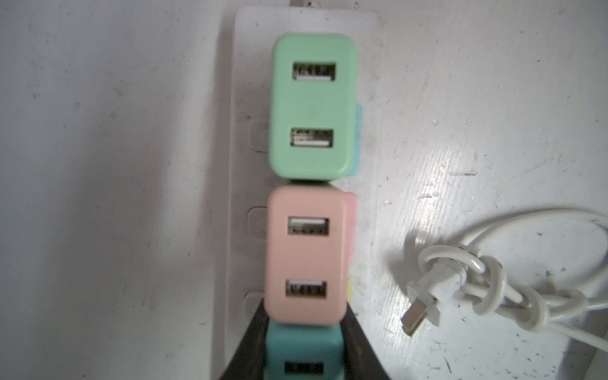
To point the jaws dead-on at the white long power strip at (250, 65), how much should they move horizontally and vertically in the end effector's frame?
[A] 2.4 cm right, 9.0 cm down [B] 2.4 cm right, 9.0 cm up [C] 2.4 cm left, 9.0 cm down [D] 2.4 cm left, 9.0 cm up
[D]
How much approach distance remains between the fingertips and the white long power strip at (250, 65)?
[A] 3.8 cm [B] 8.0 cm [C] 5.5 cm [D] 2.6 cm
[C]
